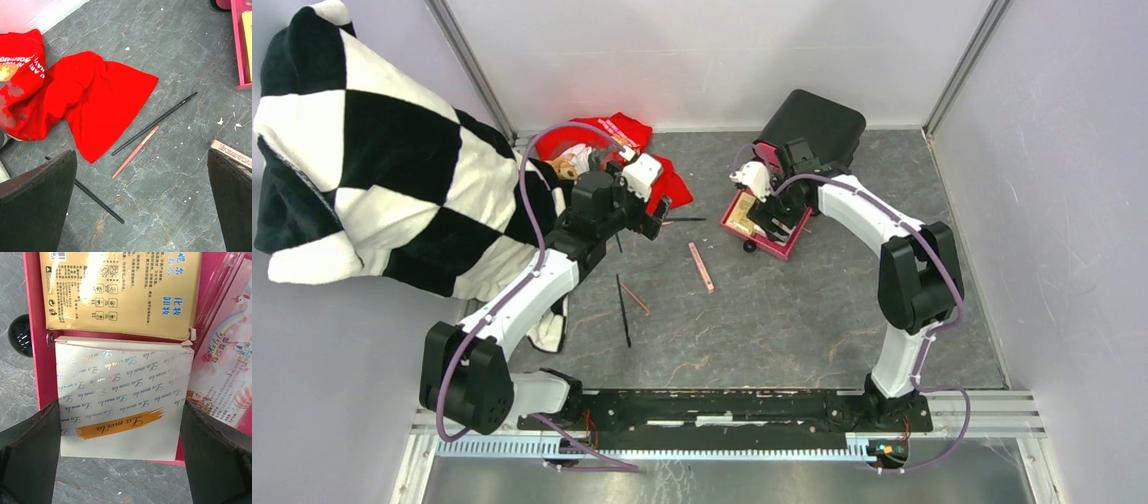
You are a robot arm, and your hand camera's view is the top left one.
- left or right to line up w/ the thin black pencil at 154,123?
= right
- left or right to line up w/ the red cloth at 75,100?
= left
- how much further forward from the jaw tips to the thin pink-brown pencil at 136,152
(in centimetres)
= 10.7
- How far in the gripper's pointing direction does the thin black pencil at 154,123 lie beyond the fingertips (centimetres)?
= 14.5
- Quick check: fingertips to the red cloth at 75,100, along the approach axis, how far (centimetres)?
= 17.0
